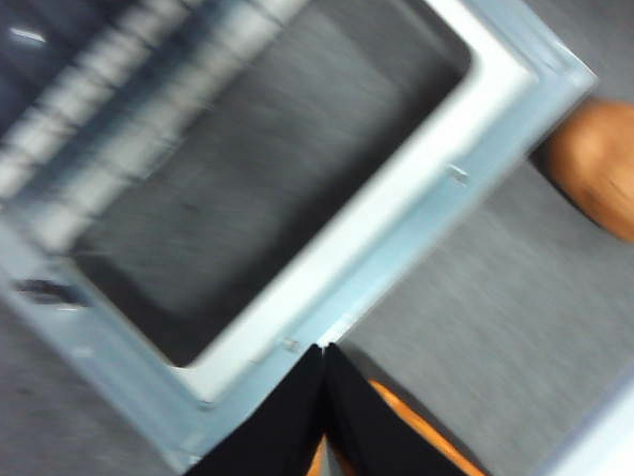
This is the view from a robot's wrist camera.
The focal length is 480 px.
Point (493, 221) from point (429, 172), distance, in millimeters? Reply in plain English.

Roughly 62 millimeters in a straight line.

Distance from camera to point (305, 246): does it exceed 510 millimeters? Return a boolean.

False

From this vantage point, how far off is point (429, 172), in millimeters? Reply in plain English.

I'd say 259 millimeters.

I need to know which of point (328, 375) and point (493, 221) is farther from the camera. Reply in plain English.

Farther: point (493, 221)

